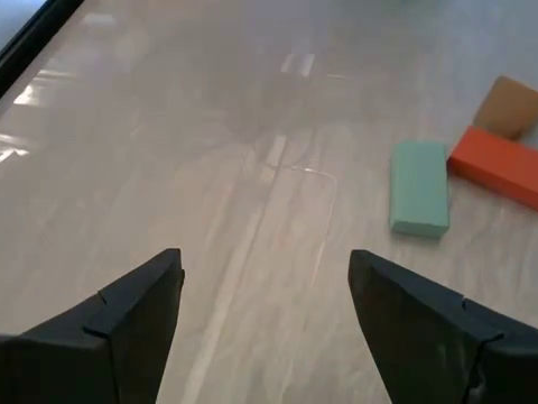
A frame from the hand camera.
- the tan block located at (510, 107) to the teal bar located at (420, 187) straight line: 2.9 inches
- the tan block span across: 1.3 inches
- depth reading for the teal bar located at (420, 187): 8.5 inches
